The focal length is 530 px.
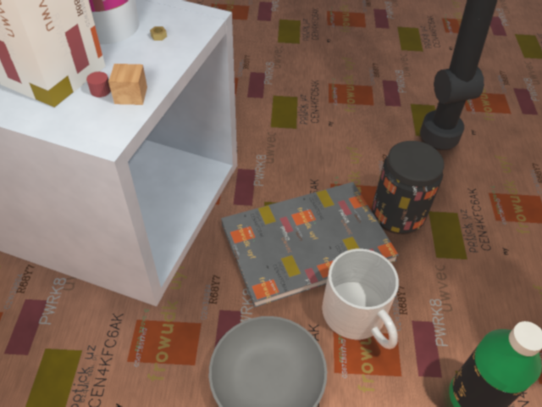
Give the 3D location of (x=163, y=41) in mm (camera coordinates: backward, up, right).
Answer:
(-610, 183, -123)

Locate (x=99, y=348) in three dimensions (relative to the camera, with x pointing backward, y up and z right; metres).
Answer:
(-0.663, -0.178, -0.211)

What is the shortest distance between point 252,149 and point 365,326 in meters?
0.368

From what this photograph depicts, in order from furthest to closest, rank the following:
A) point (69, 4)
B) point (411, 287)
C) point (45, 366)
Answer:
point (411, 287) > point (45, 366) > point (69, 4)

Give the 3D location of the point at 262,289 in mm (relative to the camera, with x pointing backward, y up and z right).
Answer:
(-703, -113, -10)

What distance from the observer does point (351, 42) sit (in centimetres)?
108.9

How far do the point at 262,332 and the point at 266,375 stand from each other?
5.1 cm

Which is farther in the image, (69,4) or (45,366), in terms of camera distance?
(45,366)

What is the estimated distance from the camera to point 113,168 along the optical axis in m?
0.499

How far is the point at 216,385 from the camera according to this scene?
24.15 inches

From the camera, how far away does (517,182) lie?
85.4 cm

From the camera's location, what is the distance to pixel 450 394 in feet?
2.071

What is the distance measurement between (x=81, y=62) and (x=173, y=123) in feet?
0.908

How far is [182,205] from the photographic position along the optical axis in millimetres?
785

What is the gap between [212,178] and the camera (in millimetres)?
820

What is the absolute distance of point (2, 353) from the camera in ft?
2.153

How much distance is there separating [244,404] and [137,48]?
42.2 centimetres

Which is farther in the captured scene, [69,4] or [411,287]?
[411,287]

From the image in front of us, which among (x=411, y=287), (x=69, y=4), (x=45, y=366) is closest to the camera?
(x=69, y=4)

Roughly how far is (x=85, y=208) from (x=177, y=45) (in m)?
0.208

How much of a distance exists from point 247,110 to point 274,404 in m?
0.519

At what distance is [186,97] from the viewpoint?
0.763 m
